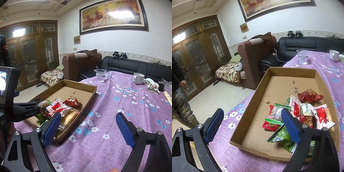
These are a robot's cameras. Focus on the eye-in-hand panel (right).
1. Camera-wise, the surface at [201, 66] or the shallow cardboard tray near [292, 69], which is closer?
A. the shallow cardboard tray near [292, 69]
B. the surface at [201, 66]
A
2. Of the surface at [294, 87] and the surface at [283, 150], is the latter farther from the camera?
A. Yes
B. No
B
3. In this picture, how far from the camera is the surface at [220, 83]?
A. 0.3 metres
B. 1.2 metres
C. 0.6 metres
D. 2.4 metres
D
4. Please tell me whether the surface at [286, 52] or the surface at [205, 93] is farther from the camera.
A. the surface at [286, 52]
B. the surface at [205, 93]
B
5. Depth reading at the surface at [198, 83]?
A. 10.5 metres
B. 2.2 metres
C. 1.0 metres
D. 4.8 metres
B
